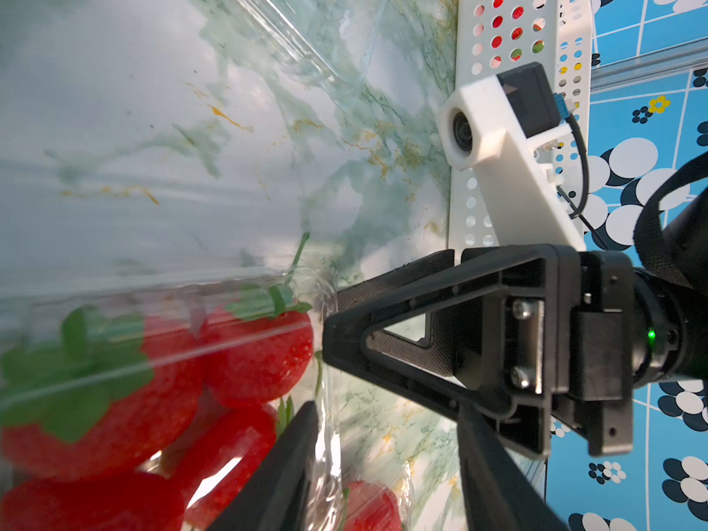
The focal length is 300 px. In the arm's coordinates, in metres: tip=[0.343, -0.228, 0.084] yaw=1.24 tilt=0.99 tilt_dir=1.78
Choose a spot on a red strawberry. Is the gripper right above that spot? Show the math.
Red strawberry: pixel (221, 461)
Where the gripper would land: (300, 381)
Offset right in the image ~ -0.030 m
Offset up in the image ~ -0.015 m
Image right, in the arm's axes = (cos(yaw), sin(yaw)) = (cos(1.24), sin(1.24)) = (0.325, 0.946)
Image up, in the arm's axes = (-sin(yaw), cos(yaw)) = (-0.946, 0.325)
Move = offset right * image right + offset up * image up = -0.030 * (0.325, 0.946) + (-0.015) * (-0.946, 0.325) = (0.004, -0.033) m
Target = tip + move = (0.343, -0.228) + (0.004, -0.033) = (0.347, -0.261) m
Distance to move = sqrt(0.004**2 + (-0.033)**2) = 0.033 m
Lined up (within 0.02 m)? 0.033 >= 0.02, so no
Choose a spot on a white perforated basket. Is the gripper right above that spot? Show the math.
White perforated basket: pixel (478, 61)
Where the gripper would land: (300, 381)
Offset right in the image ~ 0.172 m
Offset up in the image ~ 0.191 m
Image right, in the arm's axes = (cos(yaw), sin(yaw)) = (cos(1.24), sin(1.24)) = (0.325, 0.946)
Image up, in the arm's axes = (-sin(yaw), cos(yaw)) = (-0.946, 0.325)
Move = offset right * image right + offset up * image up = 0.172 * (0.325, 0.946) + 0.191 * (-0.946, 0.325) = (-0.125, 0.225) m
Target = tip + move = (0.343, -0.228) + (-0.125, 0.225) = (0.218, -0.003) m
Distance to move = sqrt((-0.125)**2 + 0.225**2) = 0.257 m
Lined up (within 0.02 m)? 0.257 >= 0.02, so no
